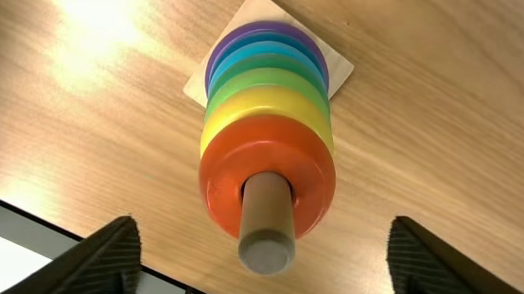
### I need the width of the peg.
About 1.4 cm.

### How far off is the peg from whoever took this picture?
9.9 cm from the camera.

